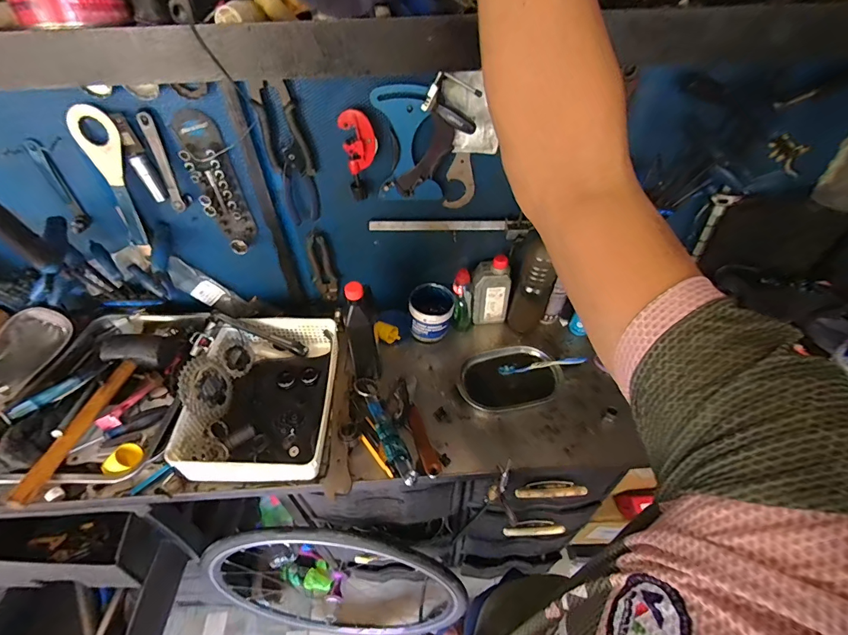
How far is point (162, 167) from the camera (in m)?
0.668
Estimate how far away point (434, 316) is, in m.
0.878
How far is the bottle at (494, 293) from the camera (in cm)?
90.5
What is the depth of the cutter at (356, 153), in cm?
68.5
